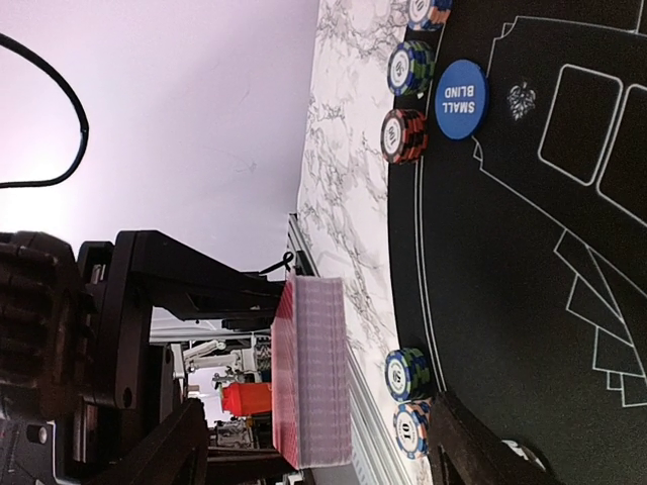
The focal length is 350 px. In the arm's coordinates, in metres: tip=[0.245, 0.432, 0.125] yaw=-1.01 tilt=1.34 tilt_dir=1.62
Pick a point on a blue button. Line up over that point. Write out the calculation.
Blue button: pixel (461, 91)
Where the gripper would land: (318, 416)
Offset right in the image: about -0.054 m (measured parallel to the ground, though from here the point appears right of the landing spot)
Offset up in the image: about 0.140 m
Image right, in the arm's axes = (cos(yaw), sin(yaw)) = (cos(-1.01), sin(-1.01)) = (0.532, -0.847)
Image up, in the arm's axes = (-sin(yaw), cos(yaw)) = (0.847, 0.532)
Move = offset right * image right + offset up * image up = -0.054 * (0.532, -0.847) + 0.140 * (0.847, 0.532) = (0.090, 0.120) m
Target = tip + move = (0.245, 0.432) + (0.090, 0.120) = (0.335, 0.552) m
Distance to move = sqrt(0.090^2 + 0.120^2) = 0.150 m
Lined up to begin with (within 0.02 m)? 0.150 >= 0.02, so no
